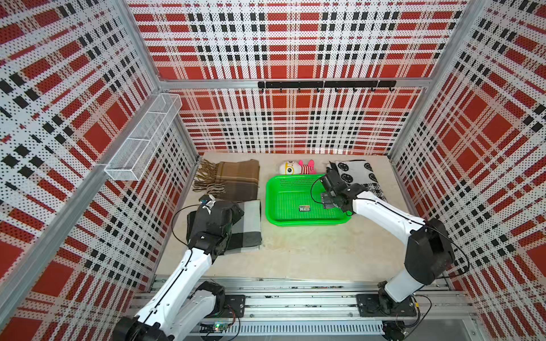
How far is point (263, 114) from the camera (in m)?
1.071
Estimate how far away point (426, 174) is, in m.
0.991
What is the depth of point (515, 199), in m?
0.608
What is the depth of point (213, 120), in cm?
110.0
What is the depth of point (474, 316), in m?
0.735
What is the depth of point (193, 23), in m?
0.753
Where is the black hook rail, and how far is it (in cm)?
(316, 85), 90.3 cm
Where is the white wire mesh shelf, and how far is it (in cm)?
(125, 164), 69.0 cm
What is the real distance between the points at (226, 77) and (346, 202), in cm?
73.1
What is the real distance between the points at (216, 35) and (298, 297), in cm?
103.4
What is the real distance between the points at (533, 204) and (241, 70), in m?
1.057
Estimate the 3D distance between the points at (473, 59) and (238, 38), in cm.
85.8
